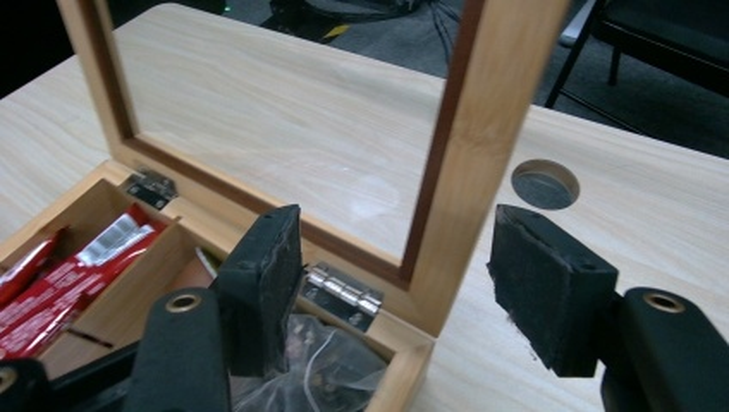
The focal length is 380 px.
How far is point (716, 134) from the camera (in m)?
1.110
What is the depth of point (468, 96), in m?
0.103
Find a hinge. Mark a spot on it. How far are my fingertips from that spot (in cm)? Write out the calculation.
Where the fingertips would meet: at (393, 227), depth ~ 11.2 cm
Hinge: at (332, 290), depth ~ 17.4 cm
Forward = object depth - fingertip depth = 17.4 - 11.2 = 6.2 cm
Right of the fingertips ~ -2.3 cm
Down from the fingertips ~ 3.3 cm
Distance = sqrt(forward**2 + right**2 + down**2) = sqrt(6.2**2 + (-2.3)**2 + 3.3**2) = 7.4 cm
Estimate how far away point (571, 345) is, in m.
0.071
